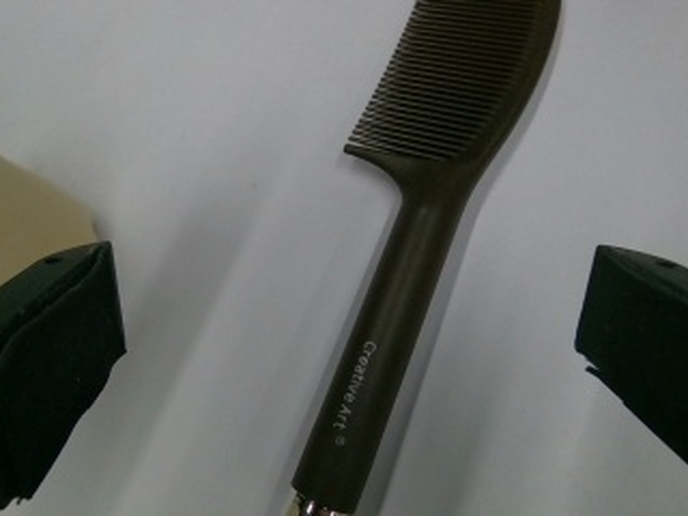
1. Can you tell how far the spot at 553,106 is from the camera?
1. 28.8 centimetres
2. 9.0 centimetres
3. 5.0 centimetres
4. 16.1 centimetres
4.
2. I need to know which is nearer the camera, the spot at 160,160 or the spot at 545,388.
1. the spot at 545,388
2. the spot at 160,160
1.
3. Let me check the distance from the spot at 26,37 to the spot at 545,388.
1. 12.6 centimetres
2. 49.5 centimetres
3. 98.0 centimetres
4. 25.0 centimetres
4.
